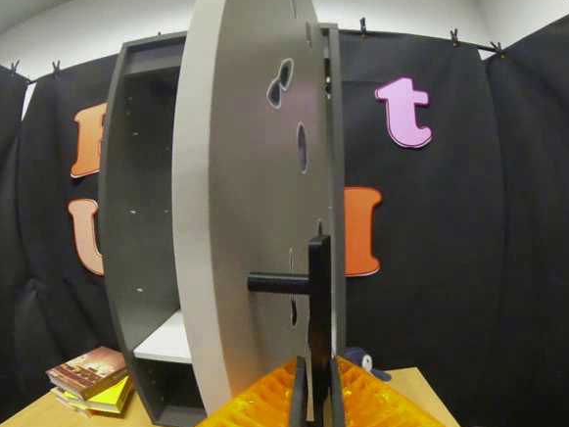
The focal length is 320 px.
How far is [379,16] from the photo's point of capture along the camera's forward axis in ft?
3.506

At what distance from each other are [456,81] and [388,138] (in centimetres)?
38.7

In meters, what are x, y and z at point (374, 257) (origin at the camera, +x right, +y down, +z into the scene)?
(0.259, 0.144, 0.894)

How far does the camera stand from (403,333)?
88.3 cm

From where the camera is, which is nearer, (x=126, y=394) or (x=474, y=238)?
(x=126, y=394)

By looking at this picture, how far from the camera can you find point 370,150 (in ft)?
2.956

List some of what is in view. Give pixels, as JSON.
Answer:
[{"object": "pale grey cabinet door", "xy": [234, 185]}]

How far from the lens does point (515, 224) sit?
2.918 feet

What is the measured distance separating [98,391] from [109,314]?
0.483 m

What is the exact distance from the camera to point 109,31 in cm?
111.1

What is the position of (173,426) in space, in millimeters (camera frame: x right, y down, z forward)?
(-223, 447, 445)

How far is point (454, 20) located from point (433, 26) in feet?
0.549

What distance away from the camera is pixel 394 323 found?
887mm

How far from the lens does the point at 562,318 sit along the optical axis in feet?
2.117

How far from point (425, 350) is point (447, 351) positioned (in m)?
0.084

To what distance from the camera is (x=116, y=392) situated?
608 millimetres

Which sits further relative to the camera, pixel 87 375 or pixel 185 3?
pixel 185 3
